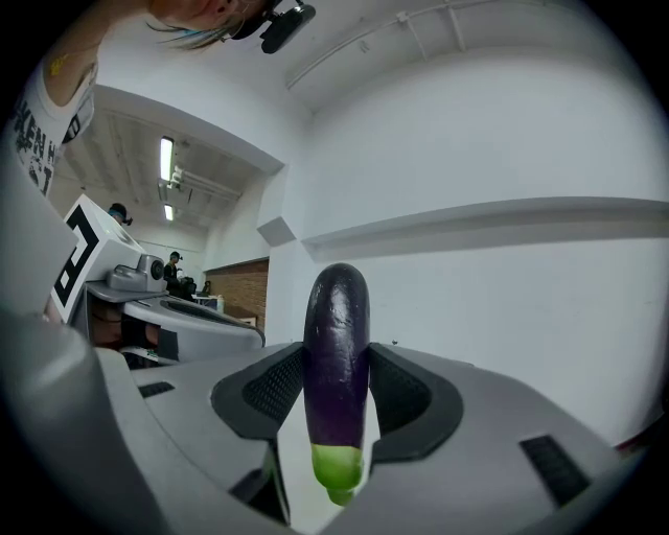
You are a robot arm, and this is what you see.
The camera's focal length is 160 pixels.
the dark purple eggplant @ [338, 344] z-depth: 0.1 m
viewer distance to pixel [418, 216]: 0.8 m
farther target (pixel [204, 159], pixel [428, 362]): Pixel [204, 159]
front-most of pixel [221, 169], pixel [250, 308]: Pixel [250, 308]
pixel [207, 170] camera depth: 2.8 m
